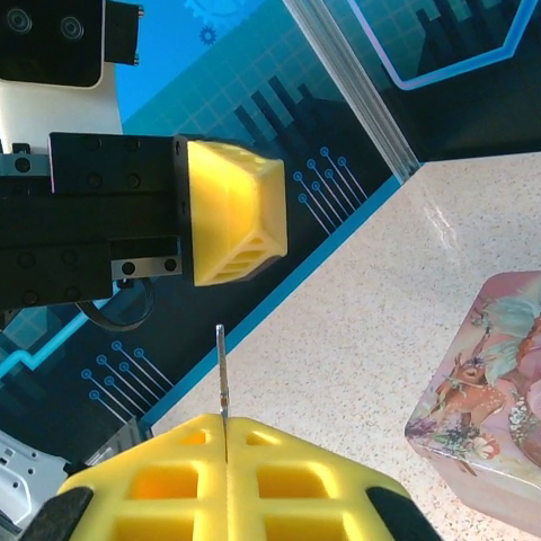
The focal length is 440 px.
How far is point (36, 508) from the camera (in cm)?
43.2
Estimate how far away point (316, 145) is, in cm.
85.5
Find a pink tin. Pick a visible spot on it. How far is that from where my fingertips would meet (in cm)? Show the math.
Where the fingertips would meet: at (228, 438), depth: about 9.3 cm
Pink tin: at (513, 382), depth: about 29.8 cm
Ahead = object depth - fingertip depth = 29.8 - 9.3 = 20.5 cm
Right of the fingertips: about 19.7 cm
Down from the fingertips: about 3.9 cm
Distance = sqrt(ahead^2 + right^2 + down^2) = sqrt(20.5^2 + 19.7^2 + 3.9^2) = 28.7 cm
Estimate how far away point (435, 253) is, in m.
0.607
